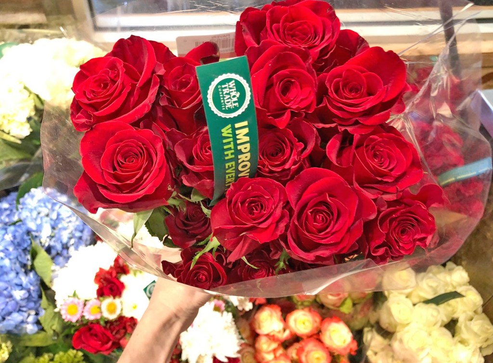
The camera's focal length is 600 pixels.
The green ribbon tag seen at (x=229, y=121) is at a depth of 495 millimeters.
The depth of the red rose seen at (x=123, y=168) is 517 millimeters.
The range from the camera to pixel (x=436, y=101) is 672 millimeters.
